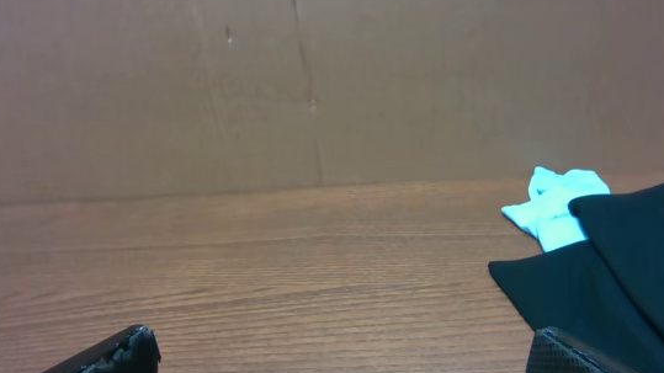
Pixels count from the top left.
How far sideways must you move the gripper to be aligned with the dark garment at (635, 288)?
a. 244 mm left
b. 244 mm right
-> b
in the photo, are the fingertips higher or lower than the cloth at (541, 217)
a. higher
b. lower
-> b
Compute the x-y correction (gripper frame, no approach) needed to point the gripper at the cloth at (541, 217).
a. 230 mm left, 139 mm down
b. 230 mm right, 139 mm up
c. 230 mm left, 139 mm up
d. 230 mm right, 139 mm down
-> d
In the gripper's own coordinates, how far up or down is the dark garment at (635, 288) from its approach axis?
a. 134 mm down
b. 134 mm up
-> a
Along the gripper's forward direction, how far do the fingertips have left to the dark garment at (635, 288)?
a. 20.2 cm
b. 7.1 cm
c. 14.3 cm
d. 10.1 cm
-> a
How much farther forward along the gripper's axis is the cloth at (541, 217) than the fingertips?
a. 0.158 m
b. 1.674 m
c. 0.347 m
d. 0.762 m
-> c
